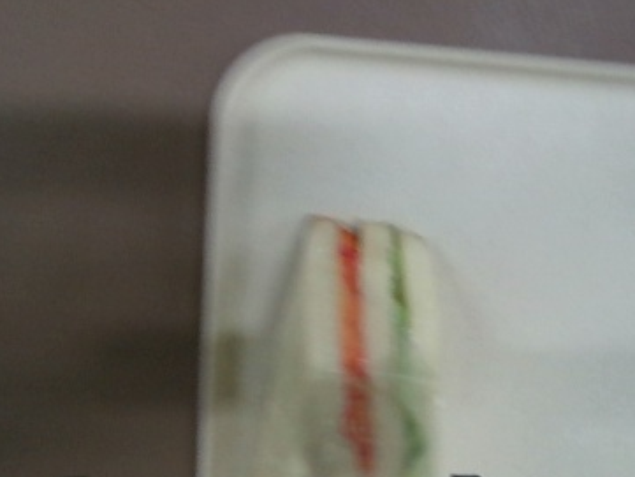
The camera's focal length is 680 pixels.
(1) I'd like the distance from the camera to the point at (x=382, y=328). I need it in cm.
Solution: About 25.6 cm from the camera.
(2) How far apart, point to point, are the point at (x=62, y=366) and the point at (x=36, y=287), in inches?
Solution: Looks like 1.4 in.
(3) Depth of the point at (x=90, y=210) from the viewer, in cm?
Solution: It's about 27.5 cm away.
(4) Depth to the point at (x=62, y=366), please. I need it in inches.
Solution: It's roughly 11.4 in from the lens.
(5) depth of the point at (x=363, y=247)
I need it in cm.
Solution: That's 27.1 cm.
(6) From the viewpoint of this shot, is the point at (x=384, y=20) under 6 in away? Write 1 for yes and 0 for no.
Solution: 0
